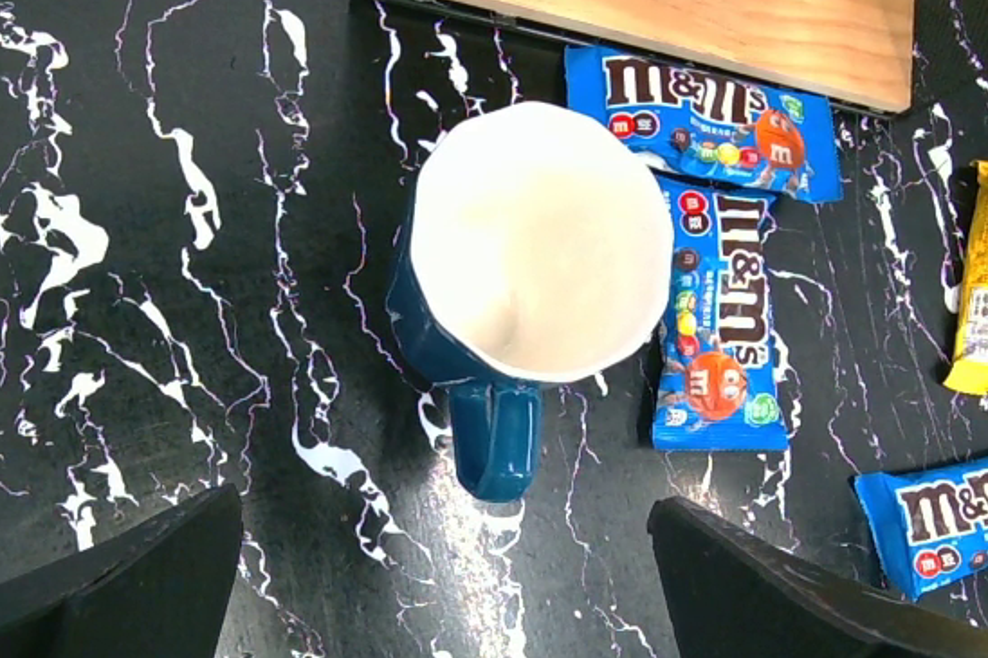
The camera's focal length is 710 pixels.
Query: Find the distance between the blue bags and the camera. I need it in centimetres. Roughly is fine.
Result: 33
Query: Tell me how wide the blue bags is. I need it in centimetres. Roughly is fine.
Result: 5
